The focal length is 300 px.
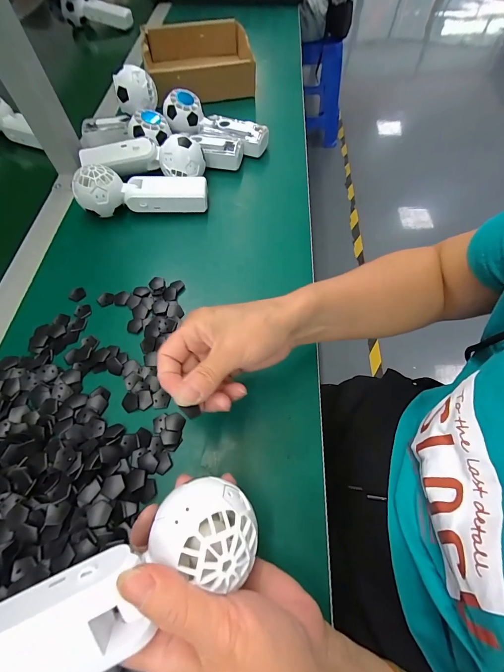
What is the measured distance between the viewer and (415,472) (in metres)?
0.267

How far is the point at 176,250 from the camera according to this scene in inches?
18.69

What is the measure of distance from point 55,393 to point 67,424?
0.037 m

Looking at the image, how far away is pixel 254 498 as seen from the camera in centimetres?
26.2

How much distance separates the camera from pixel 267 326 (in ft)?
0.737

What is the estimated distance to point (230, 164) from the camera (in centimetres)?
45.7

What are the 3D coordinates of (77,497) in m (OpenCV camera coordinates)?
(-0.144, 0.133, 0.247)

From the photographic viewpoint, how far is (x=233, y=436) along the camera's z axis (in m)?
0.284

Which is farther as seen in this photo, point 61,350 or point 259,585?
point 61,350

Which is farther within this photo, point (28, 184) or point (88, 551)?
point (28, 184)

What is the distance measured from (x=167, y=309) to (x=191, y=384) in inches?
5.91

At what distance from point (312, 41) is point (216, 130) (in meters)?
1.470

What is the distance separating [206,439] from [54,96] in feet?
1.583

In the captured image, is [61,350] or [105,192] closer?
[61,350]

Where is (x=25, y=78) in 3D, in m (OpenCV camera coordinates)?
(-0.278, -0.315, 0.367)

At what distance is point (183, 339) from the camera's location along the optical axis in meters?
0.233

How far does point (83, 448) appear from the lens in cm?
26.3

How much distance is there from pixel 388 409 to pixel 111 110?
610 millimetres

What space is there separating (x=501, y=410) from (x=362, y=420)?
197 mm

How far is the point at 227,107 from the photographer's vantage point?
57.2 cm

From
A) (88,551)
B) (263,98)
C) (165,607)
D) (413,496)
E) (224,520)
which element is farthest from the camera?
(263,98)

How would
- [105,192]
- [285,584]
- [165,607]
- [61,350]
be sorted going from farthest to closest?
[105,192], [61,350], [285,584], [165,607]

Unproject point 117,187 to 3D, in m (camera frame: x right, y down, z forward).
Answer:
(-0.178, -0.195, 0.395)
